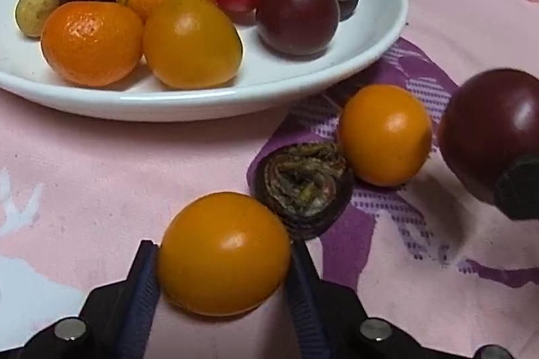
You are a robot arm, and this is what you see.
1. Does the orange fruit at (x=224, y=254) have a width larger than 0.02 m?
yes
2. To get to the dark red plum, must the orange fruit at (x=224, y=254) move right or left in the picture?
right
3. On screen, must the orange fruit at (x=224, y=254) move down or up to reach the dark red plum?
up
